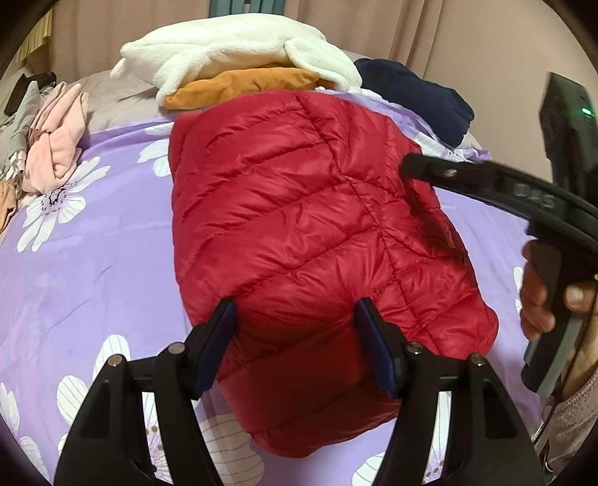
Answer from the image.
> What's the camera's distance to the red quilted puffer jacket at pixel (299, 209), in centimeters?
12 cm
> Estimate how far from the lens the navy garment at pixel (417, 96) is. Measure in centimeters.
43 cm
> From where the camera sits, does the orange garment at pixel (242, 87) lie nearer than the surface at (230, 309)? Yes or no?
no
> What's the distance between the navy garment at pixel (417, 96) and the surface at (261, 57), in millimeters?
388 mm
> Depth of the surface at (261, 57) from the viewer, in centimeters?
35 cm
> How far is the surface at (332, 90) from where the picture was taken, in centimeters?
40 cm
